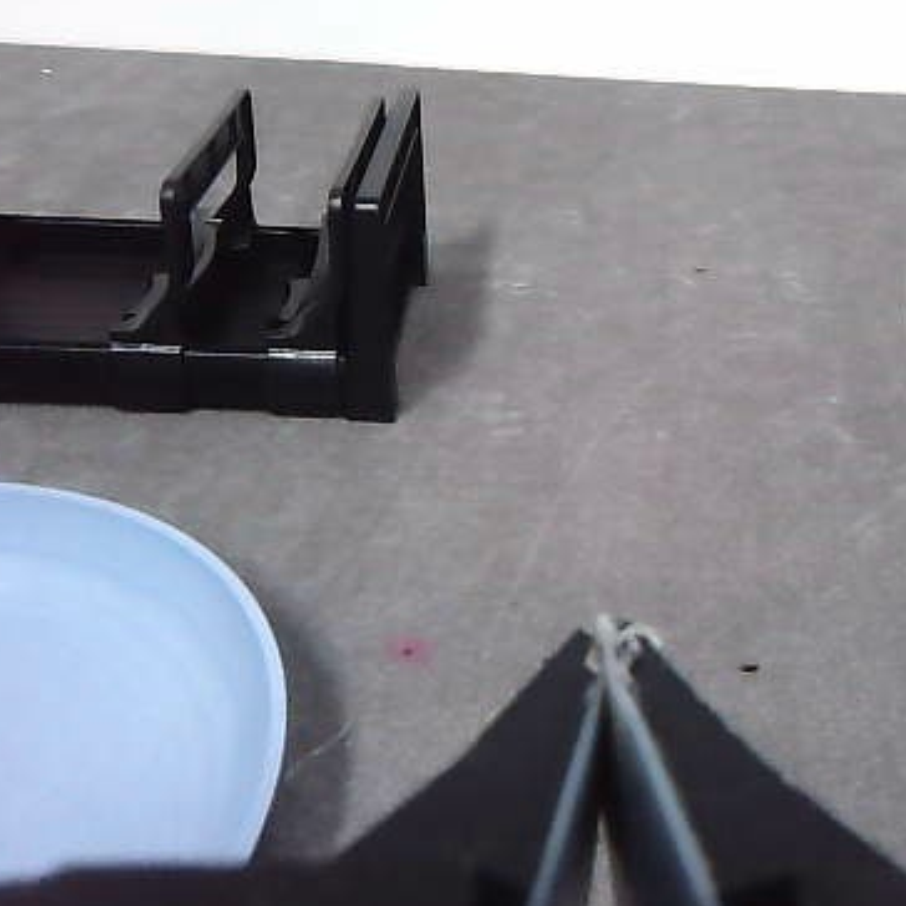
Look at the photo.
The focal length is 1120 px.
What lateral and vertical jog brings the TCP onto the line toward the blue plate at (3,715)? Tell me briefly. Go 0.145 metres left and 0.085 metres down.
find the forward offset of the blue plate at (3,715) from the fingertips along the gripper's pointing direction
Tell me briefly. Estimated 0.110 metres.
